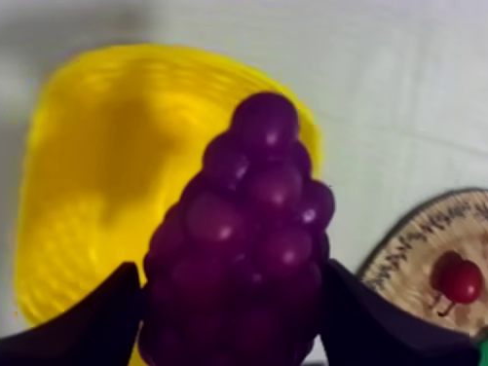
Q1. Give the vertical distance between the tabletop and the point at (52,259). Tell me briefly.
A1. Its height is 6.5 centimeters.

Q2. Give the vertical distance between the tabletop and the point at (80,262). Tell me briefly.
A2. It's 2.6 centimeters up.

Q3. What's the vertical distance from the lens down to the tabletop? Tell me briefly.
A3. The camera is at 34.7 centimeters.

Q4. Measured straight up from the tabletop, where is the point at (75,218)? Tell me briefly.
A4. It's 2.7 centimeters up.

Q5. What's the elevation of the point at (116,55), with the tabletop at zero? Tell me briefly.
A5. Its height is 10.9 centimeters.

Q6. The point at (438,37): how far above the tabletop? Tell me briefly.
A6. It's 0.0 centimeters up.

